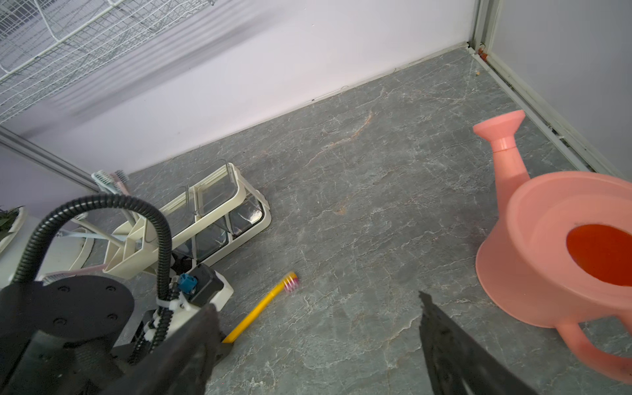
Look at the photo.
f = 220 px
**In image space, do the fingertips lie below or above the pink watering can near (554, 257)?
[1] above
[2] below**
2

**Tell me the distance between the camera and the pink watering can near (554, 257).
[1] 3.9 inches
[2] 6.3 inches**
2

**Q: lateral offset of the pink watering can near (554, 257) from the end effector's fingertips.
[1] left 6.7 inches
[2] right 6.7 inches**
2

